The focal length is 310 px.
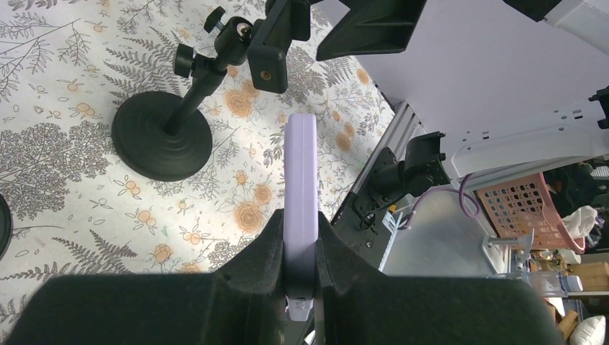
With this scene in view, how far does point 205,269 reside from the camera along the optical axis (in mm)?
354

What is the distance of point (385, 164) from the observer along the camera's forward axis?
0.638 m

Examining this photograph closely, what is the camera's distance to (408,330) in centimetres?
3.0

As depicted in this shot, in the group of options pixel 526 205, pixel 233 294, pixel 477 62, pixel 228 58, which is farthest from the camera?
pixel 526 205

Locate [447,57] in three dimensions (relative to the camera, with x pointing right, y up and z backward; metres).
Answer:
(0.328, 0.274, -0.709)

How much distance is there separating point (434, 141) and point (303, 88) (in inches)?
9.75

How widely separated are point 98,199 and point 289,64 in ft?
1.272

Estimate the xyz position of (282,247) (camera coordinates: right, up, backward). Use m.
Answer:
(-0.007, -0.023, -0.097)

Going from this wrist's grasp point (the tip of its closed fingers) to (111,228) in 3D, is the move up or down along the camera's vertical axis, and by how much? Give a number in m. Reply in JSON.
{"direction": "down", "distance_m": 0.035}

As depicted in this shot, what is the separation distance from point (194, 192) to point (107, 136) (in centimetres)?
11.1

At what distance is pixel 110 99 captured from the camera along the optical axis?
346 mm

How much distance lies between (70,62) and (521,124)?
57.3 centimetres

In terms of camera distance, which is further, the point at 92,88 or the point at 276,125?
the point at 276,125

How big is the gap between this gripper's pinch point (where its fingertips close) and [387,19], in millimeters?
174

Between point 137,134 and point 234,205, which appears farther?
point 234,205

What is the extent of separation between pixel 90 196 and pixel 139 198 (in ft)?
0.146

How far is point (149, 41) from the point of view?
399 millimetres

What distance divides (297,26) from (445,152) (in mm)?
335

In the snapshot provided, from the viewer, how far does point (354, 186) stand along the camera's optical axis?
572mm

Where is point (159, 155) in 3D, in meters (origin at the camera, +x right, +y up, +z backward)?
(-0.165, 0.023, -0.345)

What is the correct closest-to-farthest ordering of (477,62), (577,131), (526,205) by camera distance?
(577,131) < (477,62) < (526,205)

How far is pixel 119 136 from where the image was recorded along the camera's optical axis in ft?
1.076

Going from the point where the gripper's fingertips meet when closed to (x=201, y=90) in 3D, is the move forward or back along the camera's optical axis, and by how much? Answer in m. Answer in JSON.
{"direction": "forward", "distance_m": 0.126}

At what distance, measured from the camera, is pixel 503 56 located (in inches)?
25.95

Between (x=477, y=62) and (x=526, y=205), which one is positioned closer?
(x=477, y=62)

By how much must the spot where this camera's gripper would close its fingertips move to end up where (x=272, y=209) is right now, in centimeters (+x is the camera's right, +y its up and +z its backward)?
(-4.5, -2.9, -29.0)

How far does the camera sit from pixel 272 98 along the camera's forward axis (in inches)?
20.04
